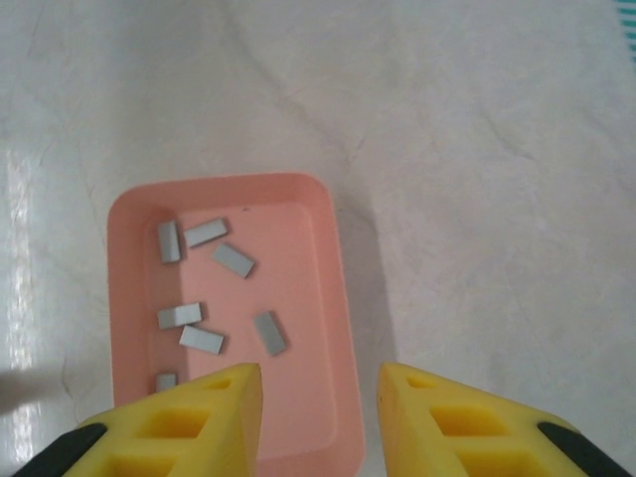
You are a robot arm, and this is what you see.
Q: camera to the point located at (233, 259) distance pls
A: Approx. 25.8 cm
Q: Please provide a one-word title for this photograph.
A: Tray
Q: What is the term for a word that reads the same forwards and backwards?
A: Such a word is called a palindrome.
Q: How far does the point located at (233, 259) sit from the spot at (393, 139)?
A: Approx. 15.0 cm
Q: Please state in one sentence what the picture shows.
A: The picture shows a pink tray holding several small grey blocks on a pale, marbled surface, with two yellow gripper fingers in the foreground.
Q: What distance separates the spot at (19, 191) from the camera?
A: Approx. 25.8 cm
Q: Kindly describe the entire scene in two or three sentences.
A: A pink, rounded rectangular tray rests on a light grey surface with faint marbling, and several small grey rectangular pieces lie scattered inside it. Two yellow gripper fingers with dark parts extend into view from the bottom, one of them partly covering the tray. A small teal striped item is just visible at the upper right edge.
